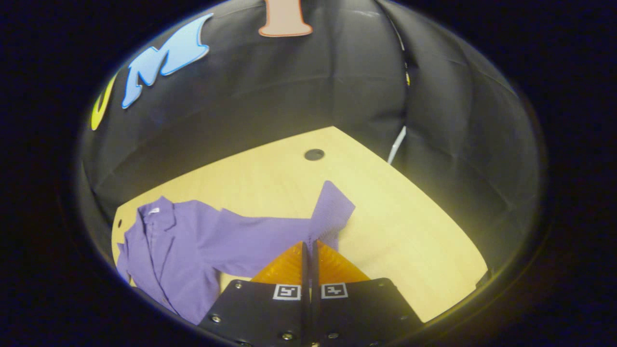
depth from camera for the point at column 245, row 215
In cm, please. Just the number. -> 25.2
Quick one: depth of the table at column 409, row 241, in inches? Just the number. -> 6.8
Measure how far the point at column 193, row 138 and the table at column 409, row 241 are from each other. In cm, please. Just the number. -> 58.2
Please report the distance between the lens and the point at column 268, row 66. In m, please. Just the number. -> 0.299
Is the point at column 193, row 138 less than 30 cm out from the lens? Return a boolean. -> false
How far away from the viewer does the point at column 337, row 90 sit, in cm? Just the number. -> 39.1
